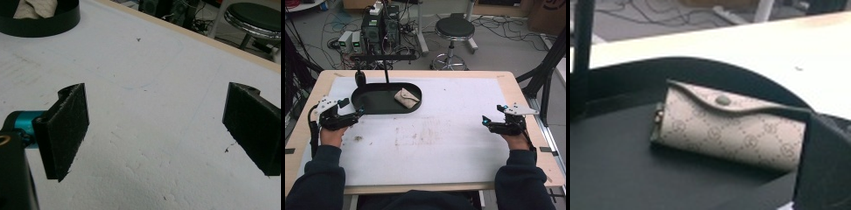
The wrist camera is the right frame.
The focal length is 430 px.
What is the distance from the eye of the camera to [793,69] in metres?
0.483

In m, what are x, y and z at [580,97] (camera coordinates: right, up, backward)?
(-0.094, 0.006, -0.302)

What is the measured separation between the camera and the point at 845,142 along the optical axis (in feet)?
0.319

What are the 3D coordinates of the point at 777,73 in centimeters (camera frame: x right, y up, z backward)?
(6.4, 3.1, -46.4)

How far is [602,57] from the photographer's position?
432mm

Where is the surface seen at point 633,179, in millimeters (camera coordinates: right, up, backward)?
(-48, -47, -263)

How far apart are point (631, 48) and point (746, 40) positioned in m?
0.142

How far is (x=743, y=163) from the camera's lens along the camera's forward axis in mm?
305

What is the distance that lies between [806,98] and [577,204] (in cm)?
26.0

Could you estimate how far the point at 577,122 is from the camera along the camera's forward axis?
0.300m

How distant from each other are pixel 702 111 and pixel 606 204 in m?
0.097

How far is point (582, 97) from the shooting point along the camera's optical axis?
0.996 ft

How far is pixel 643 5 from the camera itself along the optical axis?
2.593 metres

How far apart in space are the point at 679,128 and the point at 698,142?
16 mm

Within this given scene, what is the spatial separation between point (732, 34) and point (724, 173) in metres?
0.277

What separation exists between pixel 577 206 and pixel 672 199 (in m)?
0.059

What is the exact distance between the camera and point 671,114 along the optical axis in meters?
0.295

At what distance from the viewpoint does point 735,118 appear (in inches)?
11.83
